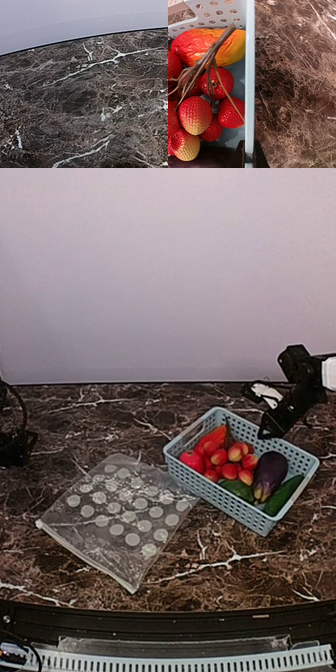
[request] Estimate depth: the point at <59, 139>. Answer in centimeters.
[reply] Roughly 32.6 centimeters.
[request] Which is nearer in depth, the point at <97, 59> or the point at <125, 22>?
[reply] The point at <97, 59>.
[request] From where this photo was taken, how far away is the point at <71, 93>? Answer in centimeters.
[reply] Roughly 39.1 centimeters.
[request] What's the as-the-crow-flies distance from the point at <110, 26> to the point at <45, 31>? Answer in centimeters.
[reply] Roughly 16.9 centimeters.
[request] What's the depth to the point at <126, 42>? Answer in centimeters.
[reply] Roughly 48.7 centimeters.
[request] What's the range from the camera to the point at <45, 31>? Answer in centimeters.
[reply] Roughly 51.8 centimeters.
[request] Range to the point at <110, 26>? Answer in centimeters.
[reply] Roughly 53.0 centimeters.
